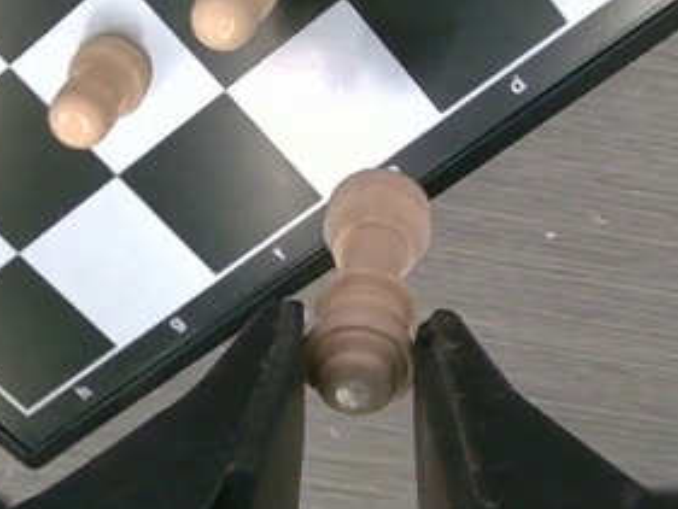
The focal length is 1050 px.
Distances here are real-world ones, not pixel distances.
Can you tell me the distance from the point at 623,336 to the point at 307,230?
0.285 feet

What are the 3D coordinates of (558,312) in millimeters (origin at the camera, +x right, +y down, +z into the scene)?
(54, 14, 256)

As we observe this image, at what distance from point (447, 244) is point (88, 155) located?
0.280 feet

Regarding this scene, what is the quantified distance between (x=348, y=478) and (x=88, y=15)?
0.144 metres

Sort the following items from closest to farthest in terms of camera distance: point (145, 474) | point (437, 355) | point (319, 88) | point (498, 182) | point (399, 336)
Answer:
point (145, 474) < point (437, 355) < point (399, 336) < point (319, 88) < point (498, 182)

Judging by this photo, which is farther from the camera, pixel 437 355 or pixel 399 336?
pixel 399 336

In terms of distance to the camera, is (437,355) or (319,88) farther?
(319,88)

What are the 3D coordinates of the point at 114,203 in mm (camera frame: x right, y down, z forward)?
(-49, -11, 229)

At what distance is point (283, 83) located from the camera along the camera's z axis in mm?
212

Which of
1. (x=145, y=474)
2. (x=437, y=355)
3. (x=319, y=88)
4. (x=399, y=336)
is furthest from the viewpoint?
(x=319, y=88)

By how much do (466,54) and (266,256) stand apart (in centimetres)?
6.4

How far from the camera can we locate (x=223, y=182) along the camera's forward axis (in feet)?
0.737

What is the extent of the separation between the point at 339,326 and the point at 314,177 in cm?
8.5

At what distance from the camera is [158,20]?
207 millimetres

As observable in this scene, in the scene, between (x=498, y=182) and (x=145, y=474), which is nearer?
(x=145, y=474)

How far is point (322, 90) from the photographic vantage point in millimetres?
213

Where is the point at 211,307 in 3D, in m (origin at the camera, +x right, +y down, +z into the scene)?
(-0.029, 0.012, 0.241)

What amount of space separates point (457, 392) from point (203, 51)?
12.1cm

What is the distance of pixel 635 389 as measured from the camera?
266 mm

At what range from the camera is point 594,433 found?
0.274m

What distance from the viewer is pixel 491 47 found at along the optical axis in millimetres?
207

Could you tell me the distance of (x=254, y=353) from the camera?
12.2 centimetres

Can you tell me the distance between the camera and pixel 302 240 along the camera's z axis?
9.08 inches
